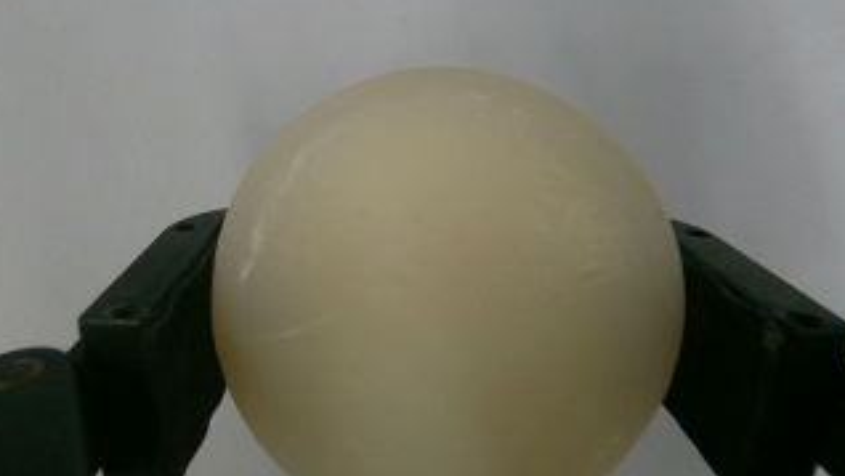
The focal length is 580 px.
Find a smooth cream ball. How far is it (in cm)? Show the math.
Pixel: (450, 283)
Opposite edges: (213, 295), (681, 295)
Apparent size = 681 - 213 = 468 px
Real size ≈ 6.2 cm
Depth = focal length × real size / apparent size = 580 × 6.2 / 468 = 7.7 cm
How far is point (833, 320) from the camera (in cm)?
6.3
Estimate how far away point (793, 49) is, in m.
0.13
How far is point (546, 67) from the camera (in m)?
0.13
